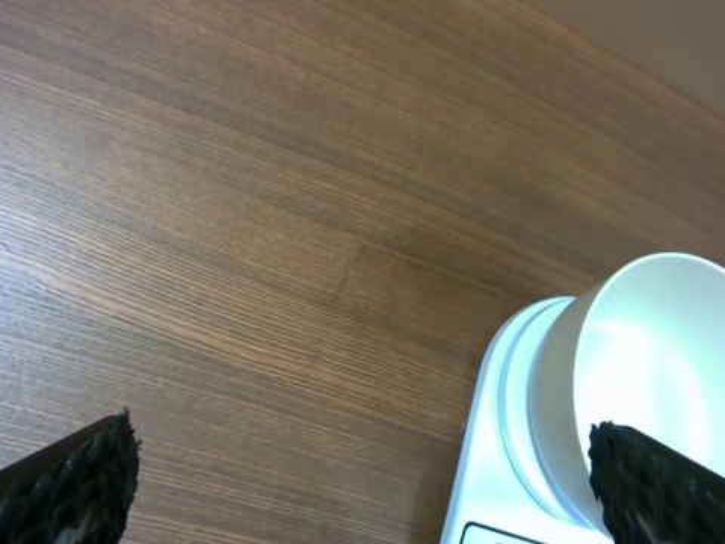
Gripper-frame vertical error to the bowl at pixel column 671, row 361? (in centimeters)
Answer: 12.2 centimeters down
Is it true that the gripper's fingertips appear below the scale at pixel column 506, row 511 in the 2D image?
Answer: No
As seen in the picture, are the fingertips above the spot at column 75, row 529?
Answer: Yes
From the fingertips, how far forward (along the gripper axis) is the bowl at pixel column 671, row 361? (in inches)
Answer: 7.6 inches
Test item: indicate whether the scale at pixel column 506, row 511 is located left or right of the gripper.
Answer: Right
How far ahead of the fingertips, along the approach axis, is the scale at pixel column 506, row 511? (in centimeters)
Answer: 12.4 centimeters
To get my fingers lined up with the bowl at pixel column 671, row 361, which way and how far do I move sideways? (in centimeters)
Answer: 19.7 centimeters to the right
